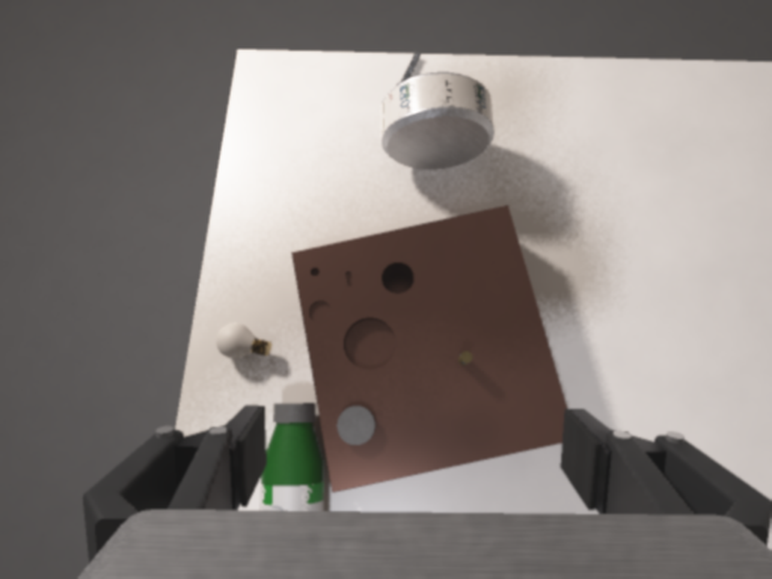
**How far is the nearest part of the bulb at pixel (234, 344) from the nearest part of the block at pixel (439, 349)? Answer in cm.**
3

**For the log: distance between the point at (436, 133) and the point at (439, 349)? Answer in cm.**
15

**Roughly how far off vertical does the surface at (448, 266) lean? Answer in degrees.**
90

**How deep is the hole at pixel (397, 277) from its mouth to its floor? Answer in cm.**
3

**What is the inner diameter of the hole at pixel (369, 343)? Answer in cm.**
4

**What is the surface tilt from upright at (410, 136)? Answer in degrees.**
0

